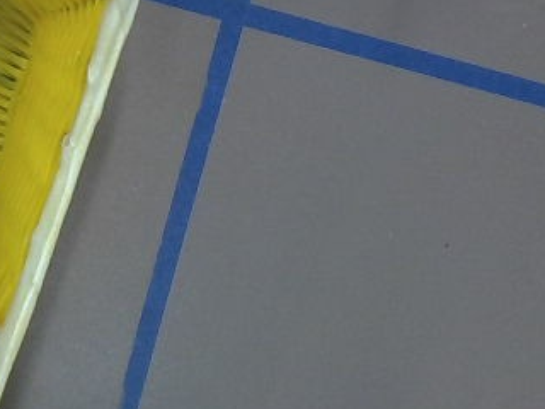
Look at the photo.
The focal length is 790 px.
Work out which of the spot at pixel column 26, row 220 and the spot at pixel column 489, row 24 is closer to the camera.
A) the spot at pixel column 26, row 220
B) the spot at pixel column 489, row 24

A

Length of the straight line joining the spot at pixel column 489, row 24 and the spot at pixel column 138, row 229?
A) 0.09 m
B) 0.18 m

B

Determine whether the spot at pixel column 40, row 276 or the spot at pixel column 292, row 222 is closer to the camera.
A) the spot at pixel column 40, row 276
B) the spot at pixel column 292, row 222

A

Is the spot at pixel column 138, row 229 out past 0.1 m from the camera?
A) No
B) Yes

B

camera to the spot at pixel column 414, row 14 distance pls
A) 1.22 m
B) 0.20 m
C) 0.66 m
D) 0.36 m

D

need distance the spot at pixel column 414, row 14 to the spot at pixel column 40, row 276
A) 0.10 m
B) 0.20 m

B

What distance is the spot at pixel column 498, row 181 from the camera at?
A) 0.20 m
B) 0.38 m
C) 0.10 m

B

